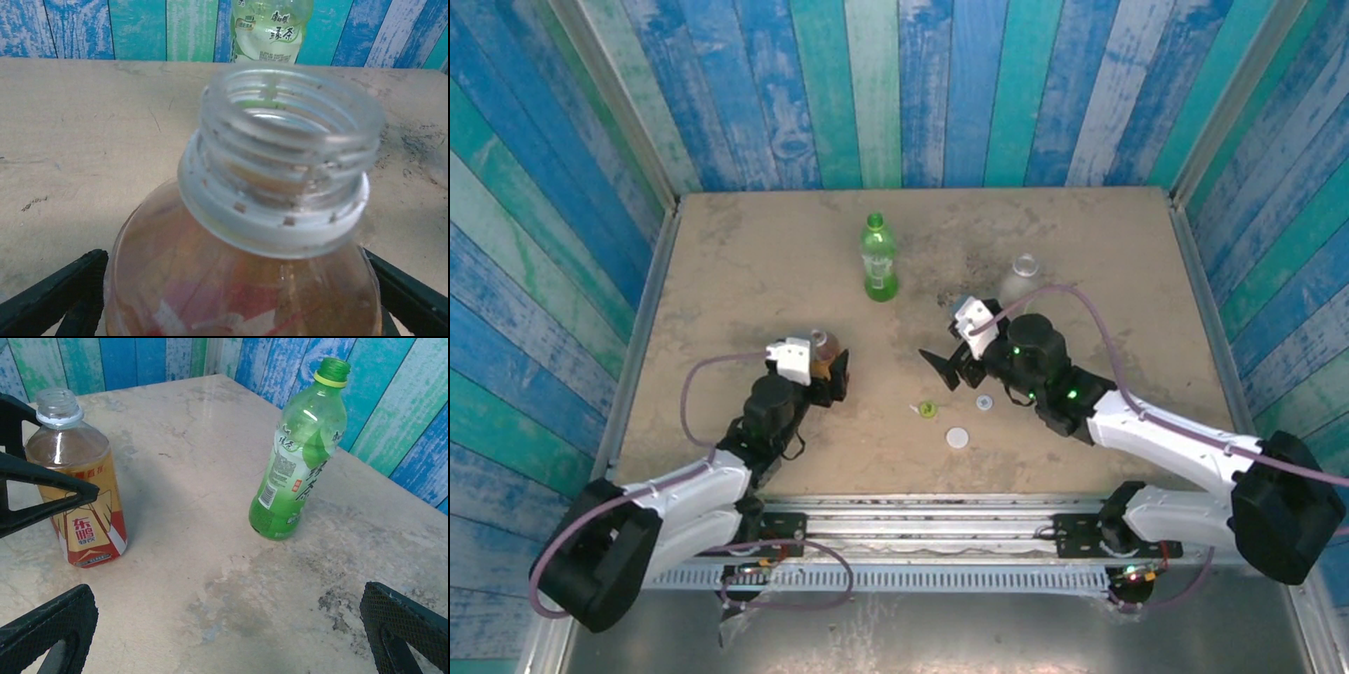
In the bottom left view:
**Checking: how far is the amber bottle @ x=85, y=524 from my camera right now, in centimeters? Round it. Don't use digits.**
Twenty-six centimetres

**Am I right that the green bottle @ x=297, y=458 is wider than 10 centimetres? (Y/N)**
N

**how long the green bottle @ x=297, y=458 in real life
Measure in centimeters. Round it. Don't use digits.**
Twenty-one centimetres

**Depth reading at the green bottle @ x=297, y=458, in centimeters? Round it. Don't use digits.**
Twenty-eight centimetres

